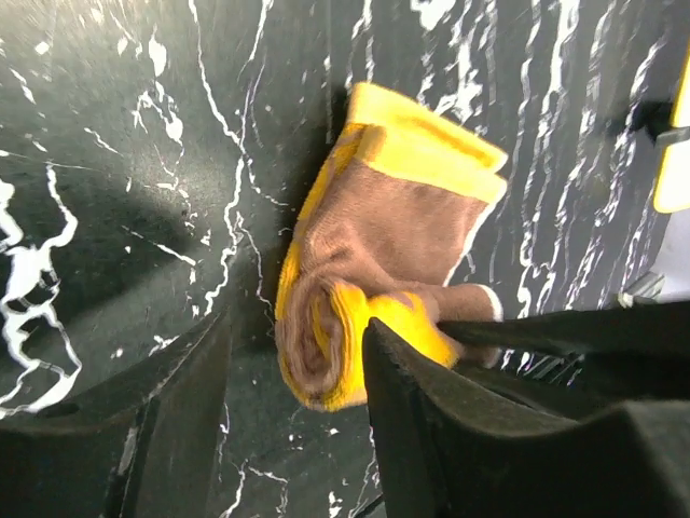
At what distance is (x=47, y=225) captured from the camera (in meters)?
0.13

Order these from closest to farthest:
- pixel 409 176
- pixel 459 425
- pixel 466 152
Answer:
pixel 459 425, pixel 409 176, pixel 466 152

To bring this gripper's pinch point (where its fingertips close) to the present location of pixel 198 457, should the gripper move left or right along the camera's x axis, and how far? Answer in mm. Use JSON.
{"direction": "left", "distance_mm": 22}

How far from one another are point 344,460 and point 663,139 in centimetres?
38.3

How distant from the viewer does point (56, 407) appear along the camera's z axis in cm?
7.2

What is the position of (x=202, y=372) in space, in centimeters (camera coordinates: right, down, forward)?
(-3.8, 3.0, 12.1)

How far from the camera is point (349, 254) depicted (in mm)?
203

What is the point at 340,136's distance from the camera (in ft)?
0.66

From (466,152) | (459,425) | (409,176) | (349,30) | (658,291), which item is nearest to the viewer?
(459,425)

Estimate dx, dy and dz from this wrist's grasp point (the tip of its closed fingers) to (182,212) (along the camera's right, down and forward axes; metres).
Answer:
(-0.041, -0.037, 0.013)

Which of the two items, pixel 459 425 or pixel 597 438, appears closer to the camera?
pixel 597 438

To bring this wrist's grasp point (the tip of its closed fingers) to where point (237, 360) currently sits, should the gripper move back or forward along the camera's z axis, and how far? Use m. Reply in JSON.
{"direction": "forward", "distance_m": 0.054}

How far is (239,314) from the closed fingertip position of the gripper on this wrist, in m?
0.05

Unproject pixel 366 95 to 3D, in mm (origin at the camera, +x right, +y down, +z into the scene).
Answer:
(8, -66, 191)

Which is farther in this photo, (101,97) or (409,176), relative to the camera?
(409,176)

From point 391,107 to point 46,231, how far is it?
14.0 centimetres

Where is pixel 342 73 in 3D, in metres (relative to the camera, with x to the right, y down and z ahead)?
(-0.001, -0.075, 0.191)

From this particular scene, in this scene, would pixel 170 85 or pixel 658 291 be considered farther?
pixel 658 291

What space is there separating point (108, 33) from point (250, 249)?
0.296 feet

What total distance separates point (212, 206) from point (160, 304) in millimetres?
41

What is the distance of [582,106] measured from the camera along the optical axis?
35.7 centimetres

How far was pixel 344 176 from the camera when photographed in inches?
7.61

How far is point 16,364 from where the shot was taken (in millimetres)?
137

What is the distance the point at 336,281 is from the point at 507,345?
0.296 feet

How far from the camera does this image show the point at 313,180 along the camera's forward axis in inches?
7.81

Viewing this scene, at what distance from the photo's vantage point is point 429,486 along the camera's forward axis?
83 millimetres

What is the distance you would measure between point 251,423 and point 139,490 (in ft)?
0.50
